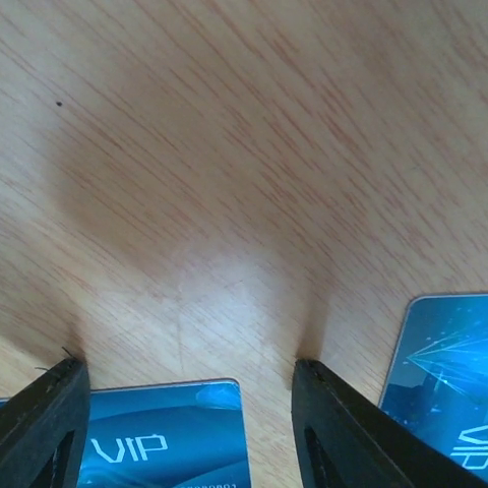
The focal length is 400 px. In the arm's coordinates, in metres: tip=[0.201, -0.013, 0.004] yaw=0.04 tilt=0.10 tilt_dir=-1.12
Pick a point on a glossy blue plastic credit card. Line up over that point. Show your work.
Glossy blue plastic credit card: pixel (169, 436)
Where the gripper would land: (190, 378)
Error right in the image ~ -0.006 m
Error up in the image ~ -0.023 m
Image right, in the arm's axes = (cos(yaw), sin(yaw)) = (cos(0.04), sin(0.04)) = (0.999, 0.040)
Image up, in the arm's axes = (-sin(yaw), cos(yaw)) = (-0.040, 0.999)
Move = error right * image right + error up * image up = -0.006 * (0.999, 0.040) + (-0.023) * (-0.040, 0.999) = (-0.005, -0.023) m
New position = tip + move = (0.201, -0.013) + (-0.005, -0.023) = (0.196, -0.036) m
Length of the move = sqrt((-0.005)**2 + (-0.023)**2) = 0.024 m
Already lined up (within 0.02 m)? 0.024 >= 0.02, so no
